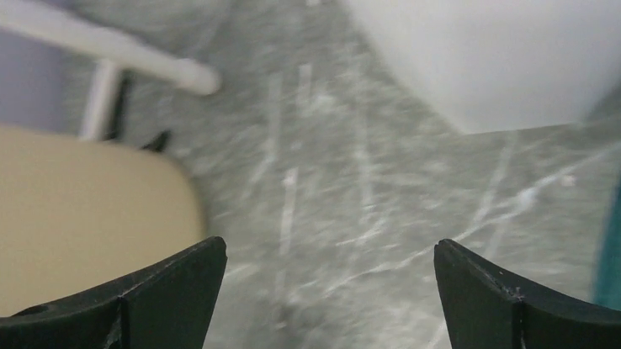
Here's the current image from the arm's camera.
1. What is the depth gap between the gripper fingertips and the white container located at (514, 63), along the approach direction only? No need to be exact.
20 centimeters.
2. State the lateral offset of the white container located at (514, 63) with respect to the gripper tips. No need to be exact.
15 centimeters right.
